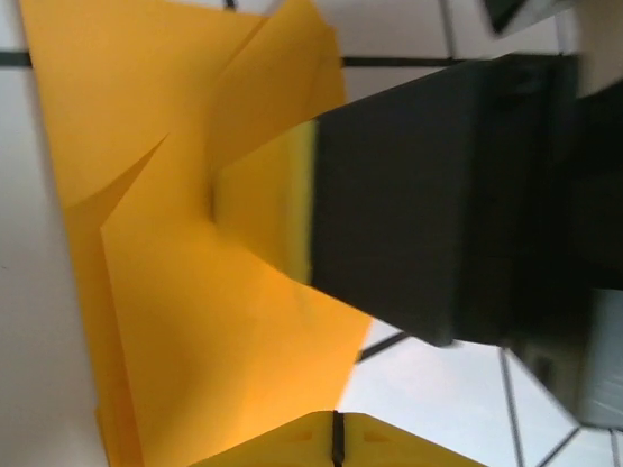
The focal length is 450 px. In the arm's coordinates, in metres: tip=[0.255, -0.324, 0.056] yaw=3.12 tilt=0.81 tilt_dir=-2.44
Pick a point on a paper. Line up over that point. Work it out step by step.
Paper: at (199, 313)
Where the gripper would land: (243, 394)
Offset right in the picture ≈ -0.014 m
Offset up in the picture ≈ 0.024 m
Picture right, in the arm's axes = (cos(yaw), sin(yaw)) = (cos(3.12), sin(3.12)) = (-1.000, 0.022)
Picture up, in the arm's axes = (-sin(yaw), cos(yaw)) = (-0.022, -1.000)
Move = offset right × picture right + offset up × picture up = -0.014 × (-1.000, 0.022) + 0.024 × (-0.022, -1.000) = (0.013, -0.024) m
Goal = tip + move = (0.255, -0.324) + (0.013, -0.024) = (0.268, -0.348) m
Distance to move = √(0.013² + (-0.024)²) = 0.027 m
Lined up already (within 0.02 m)? 0.027 ≥ 0.02, so no
